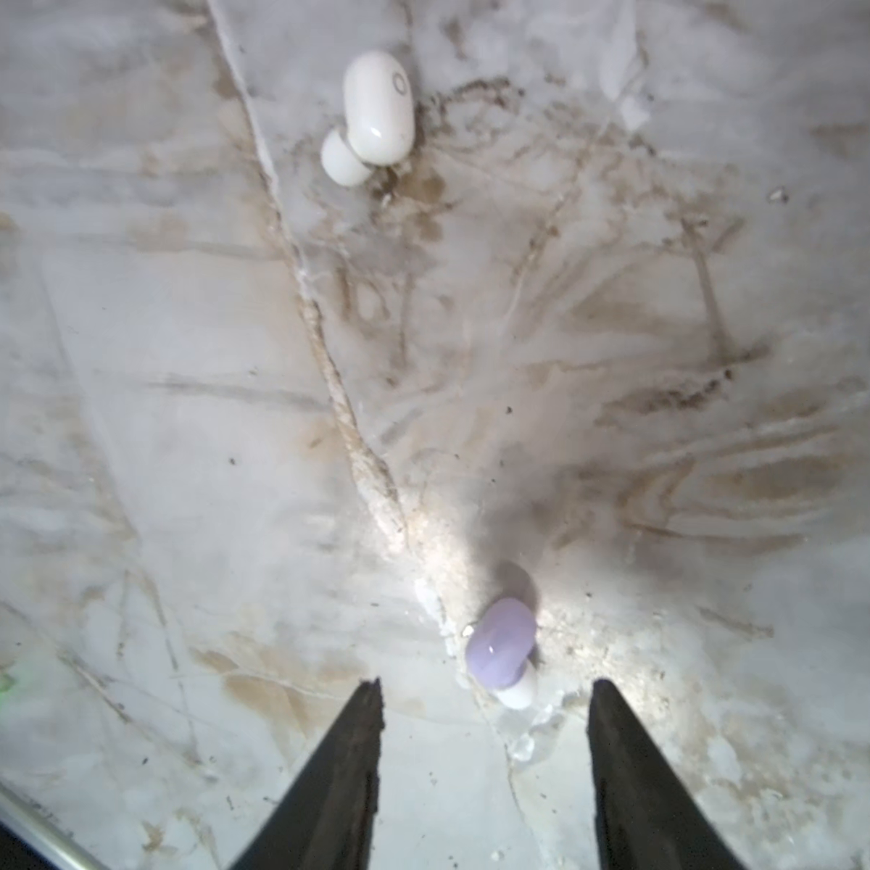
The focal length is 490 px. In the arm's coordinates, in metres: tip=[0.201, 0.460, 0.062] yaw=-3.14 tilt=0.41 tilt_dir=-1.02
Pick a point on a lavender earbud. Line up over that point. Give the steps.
Lavender earbud: pixel (501, 651)
Going straight down, the gripper lands at: (509, 620)
Offset right in the image ≈ -0.001 m
Offset up in the image ≈ -0.007 m
Image right, in the arm's axes = (cos(yaw), sin(yaw)) = (cos(-3.14), sin(-3.14)) = (-1.000, -0.002)
Image up, in the arm's axes = (-sin(yaw), cos(yaw)) = (0.002, -1.000)
Move = offset right × image right + offset up × image up = -0.001 × (-1.000, -0.002) + (-0.007) × (0.002, -1.000) = (0.001, 0.007) m
Goal = tip + move = (0.201, 0.460) + (0.001, 0.007) = (0.202, 0.467) m
Length of the move = √(0.001² + 0.007²) = 0.007 m
Lined up already (within 0.02 m)? 0.007 < 0.02, so yes
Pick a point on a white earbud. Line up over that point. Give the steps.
White earbud: pixel (378, 106)
Going straight down, the gripper lands at: (509, 620)
Offset right in the image ≈ -0.029 m
Offset up in the image ≈ 0.116 m
Image right, in the arm's axes = (cos(yaw), sin(yaw)) = (cos(-3.14), sin(-3.14)) = (-1.000, -0.002)
Image up, in the arm's axes = (-sin(yaw), cos(yaw)) = (0.002, -1.000)
Move = offset right × image right + offset up × image up = -0.029 × (-1.000, -0.002) + 0.116 × (0.002, -1.000) = (0.029, -0.116) m
Goal = tip + move = (0.201, 0.460) + (0.029, -0.116) = (0.230, 0.344) m
Length of the move = √(0.029² + (-0.116)²) = 0.120 m
Lined up already (within 0.02 m)? 0.120 ≥ 0.02, so no
